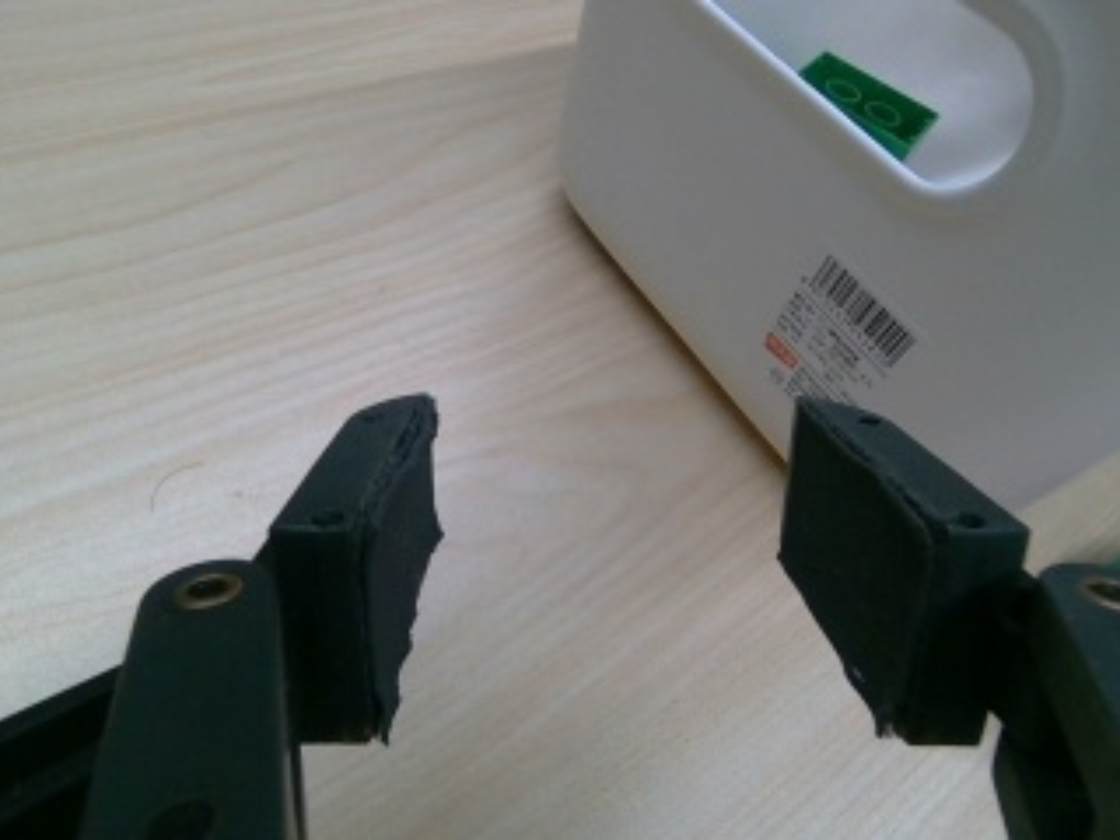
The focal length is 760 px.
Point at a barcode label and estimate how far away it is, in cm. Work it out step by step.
Pixel: (834, 285)
Opposite edges: (821, 273), (902, 355)
Apparent size = sqrt((902 - 821)^2 + (355 - 273)^2) = 115 px
Real size ≈ 2.3 cm
Distance from the camera = focal length * real size / apparent size = 760 * 2.3 / 115 = 15.2 cm
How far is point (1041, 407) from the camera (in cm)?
13.3
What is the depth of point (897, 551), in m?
0.077
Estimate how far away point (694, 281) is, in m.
0.188
